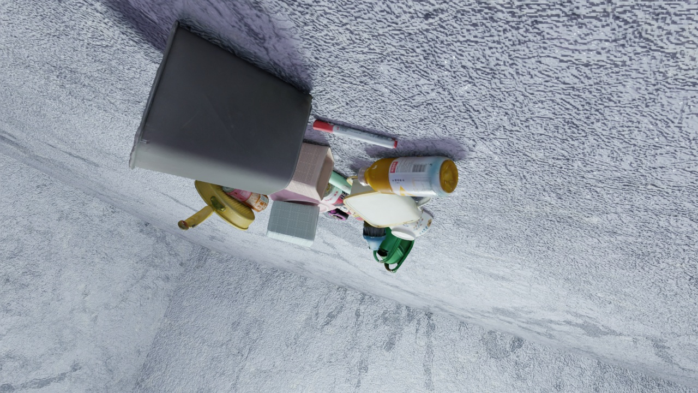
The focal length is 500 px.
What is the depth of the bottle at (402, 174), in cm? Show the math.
Opposite edges: (357, 176), (458, 176)
Physical size across the line of sight ~ 17.5 cm
Apparent size = 458 - 357 = 101 px
Depth = focal length * physical size / apparent size = 500 * 17.5 / 101 = 86.6 cm
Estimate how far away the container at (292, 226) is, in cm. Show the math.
Opposite edges: (269, 219), (316, 227)
Physical size across the line of sight ~ 11.5 cm
Apparent size = sqrt((316 - 269)**2 + (227 - 219)**2) = 48 px
Depth = focal length * physical size / apparent size = 500 * 11.5 / 48 = 119.8 cm
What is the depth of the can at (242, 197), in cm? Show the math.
Opposite edges: (222, 189), (268, 202)
Physical size across the line of sight ~ 13.7 cm
Apparent size = sqrt((268 - 222)**2 + (202 - 189)**2) = 48 px
Depth = focal length * physical size / apparent size = 500 * 13.7 / 48 = 142.7 cm
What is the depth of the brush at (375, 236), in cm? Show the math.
Opposite edges: (363, 221), (377, 250)
Physical size across the line of sight ~ 7.5 cm
Apparent size = sqrt((377 - 363)**2 + (250 - 221)**2) = 32 px
Depth = focal length * physical size / apparent size = 500 * 7.5 / 32 = 117.2 cm
